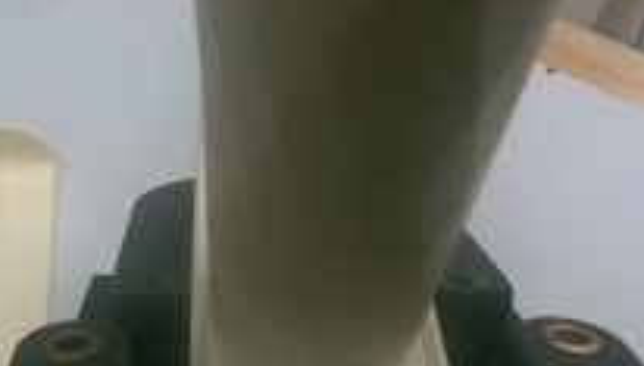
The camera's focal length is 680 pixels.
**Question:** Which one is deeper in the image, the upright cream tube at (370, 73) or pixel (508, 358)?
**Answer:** pixel (508, 358)

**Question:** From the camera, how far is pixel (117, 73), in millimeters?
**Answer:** 275 mm

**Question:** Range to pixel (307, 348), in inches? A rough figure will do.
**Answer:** 3 in

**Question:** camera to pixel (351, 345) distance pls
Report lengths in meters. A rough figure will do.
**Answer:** 0.07 m

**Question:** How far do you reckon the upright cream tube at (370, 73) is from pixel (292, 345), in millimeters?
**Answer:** 34 mm

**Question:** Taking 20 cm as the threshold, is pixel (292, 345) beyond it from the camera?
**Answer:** nope

